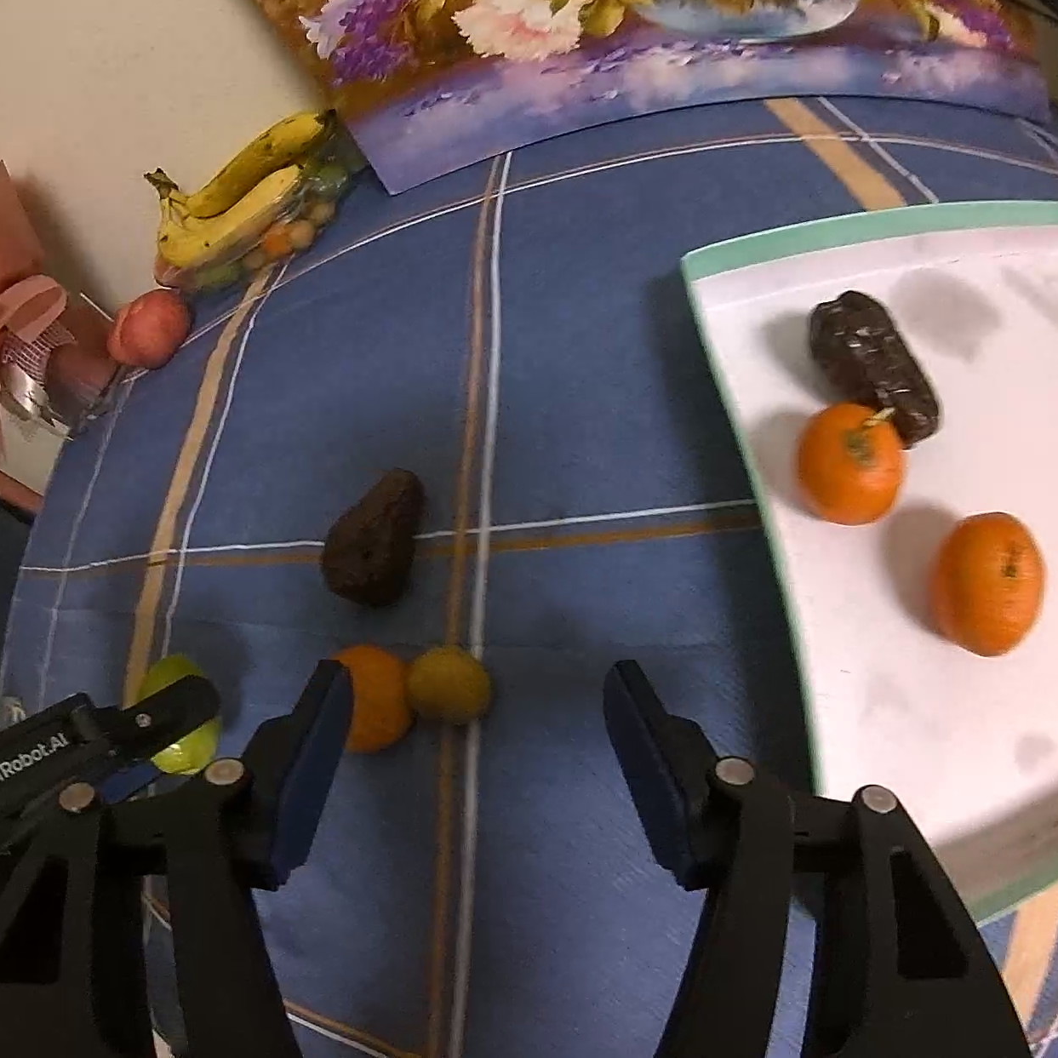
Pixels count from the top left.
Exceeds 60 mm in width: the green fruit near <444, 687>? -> nope
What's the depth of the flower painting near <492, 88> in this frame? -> Maybe 26.1 cm.
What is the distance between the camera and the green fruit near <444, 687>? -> It's roughly 15.7 cm from the lens.
